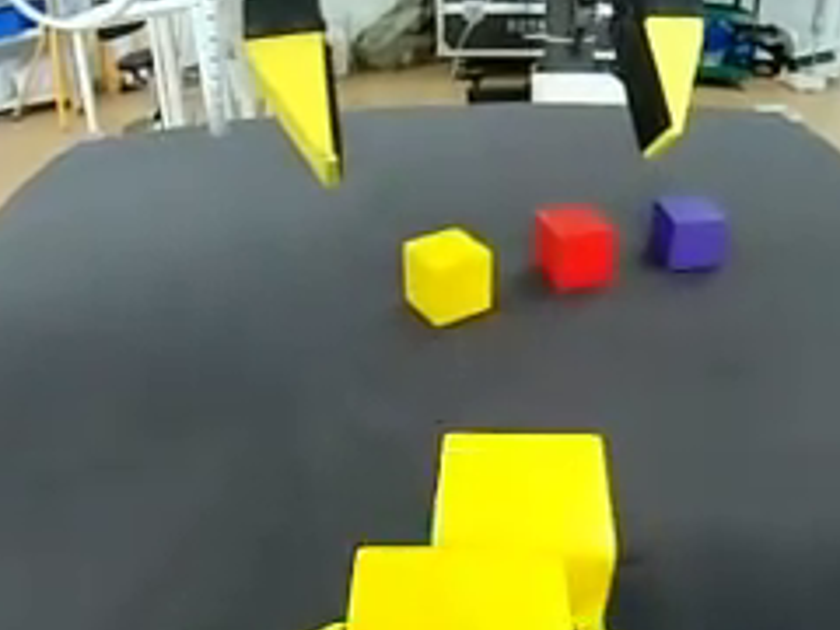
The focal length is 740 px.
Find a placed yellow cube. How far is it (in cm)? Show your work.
Location: (530, 495)
Opposite edges: (432, 528), (614, 528)
Size in the image = 614 - 432 = 182 px
Actual size ~ 3.1 cm
Distance = focal length * actual size / size in the image = 740 * 3.1 / 182 = 12.6 cm
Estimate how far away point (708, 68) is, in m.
3.803
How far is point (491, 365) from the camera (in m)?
0.311
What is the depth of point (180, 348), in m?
0.319
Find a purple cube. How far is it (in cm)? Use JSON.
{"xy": [687, 225], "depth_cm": 36.7}
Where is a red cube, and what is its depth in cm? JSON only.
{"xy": [572, 232], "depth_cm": 35.0}
